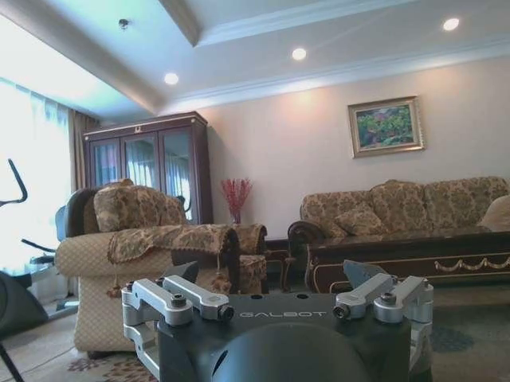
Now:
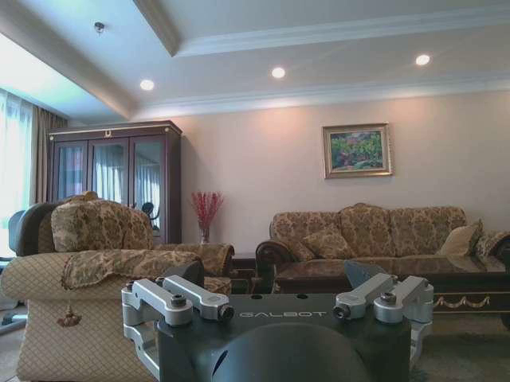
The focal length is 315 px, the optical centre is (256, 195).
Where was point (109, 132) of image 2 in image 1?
[139, 128]
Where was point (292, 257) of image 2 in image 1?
[324, 236]
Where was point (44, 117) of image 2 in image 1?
[78, 119]
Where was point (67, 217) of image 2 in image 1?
[108, 199]
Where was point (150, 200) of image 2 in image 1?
[180, 191]
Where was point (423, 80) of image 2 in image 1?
[453, 47]
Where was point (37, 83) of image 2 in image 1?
[70, 85]
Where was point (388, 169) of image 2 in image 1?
[419, 144]
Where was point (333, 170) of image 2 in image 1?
[361, 149]
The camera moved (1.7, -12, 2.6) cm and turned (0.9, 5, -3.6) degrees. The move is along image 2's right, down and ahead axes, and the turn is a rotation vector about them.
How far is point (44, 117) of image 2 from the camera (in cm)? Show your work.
In image 1: (78, 119)
Lens distortion: small
Corrected for the turn = (78, 119) rotated by (-0.9, -5, 3.6) degrees = (46, 108)
Parallax in y = 108 - 117 = -9 px, too small to triangulate
Depth by eye ~ 382.4 cm
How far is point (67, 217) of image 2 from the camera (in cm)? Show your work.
In image 1: (108, 199)
Lens distortion: small
Corrected for the turn = (108, 199) rotated by (-0.9, -5, 3.6) degrees = (73, 194)
Parallax in y = 194 - 217 = -23 px
Pixels from centre = 194 - 195 = -1 px
Depth = (focal length * move down - pixels from centre * move ahead) / parallax = (315 * (-12) - (-1) * 2.6) / (-23) = (-3780 - (-2.6)) / (-23) = -3777.4 / (-23) = 164.2 cm
